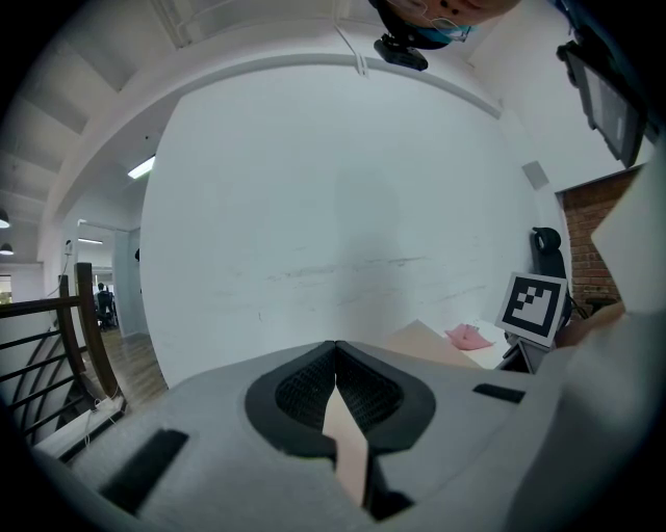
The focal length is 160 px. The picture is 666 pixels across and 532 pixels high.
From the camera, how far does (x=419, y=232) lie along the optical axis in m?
0.492

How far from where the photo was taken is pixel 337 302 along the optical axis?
0.459 meters

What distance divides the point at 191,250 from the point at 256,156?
1.277ft

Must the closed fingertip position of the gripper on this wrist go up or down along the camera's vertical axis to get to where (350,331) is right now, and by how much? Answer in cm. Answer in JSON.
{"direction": "down", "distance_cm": 15.2}

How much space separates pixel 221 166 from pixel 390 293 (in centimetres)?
72.9

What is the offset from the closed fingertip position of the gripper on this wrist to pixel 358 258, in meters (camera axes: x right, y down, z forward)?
(0.068, -0.076, 0.359)

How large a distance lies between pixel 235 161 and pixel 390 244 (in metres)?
0.605

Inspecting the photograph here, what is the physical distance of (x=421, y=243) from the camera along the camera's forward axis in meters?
0.492

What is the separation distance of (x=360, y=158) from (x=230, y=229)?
0.492 meters

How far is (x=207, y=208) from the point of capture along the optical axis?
427 mm

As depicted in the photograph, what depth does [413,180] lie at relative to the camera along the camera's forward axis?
1.629 ft

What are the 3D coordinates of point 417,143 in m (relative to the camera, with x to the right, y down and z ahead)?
(0.350, -0.506, 0.507)

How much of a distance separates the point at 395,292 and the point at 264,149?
2.171ft

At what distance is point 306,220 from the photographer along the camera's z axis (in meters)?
0.457

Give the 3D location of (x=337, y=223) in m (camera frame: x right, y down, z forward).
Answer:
(0.013, -0.127, 0.466)

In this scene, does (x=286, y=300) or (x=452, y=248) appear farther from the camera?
(x=452, y=248)

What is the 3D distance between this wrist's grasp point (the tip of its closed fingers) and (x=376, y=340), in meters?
0.422

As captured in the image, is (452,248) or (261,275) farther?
(452,248)

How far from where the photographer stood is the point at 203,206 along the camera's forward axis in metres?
0.425

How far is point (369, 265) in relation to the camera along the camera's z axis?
47.2cm

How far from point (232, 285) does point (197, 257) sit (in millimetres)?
164

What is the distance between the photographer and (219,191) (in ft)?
1.415

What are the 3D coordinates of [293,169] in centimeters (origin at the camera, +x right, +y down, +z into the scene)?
(-12.8, -31.3, 45.7)

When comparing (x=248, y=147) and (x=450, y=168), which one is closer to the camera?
(x=248, y=147)

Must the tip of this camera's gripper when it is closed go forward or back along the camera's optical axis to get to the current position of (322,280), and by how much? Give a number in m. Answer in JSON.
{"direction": "forward", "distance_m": 0.347}
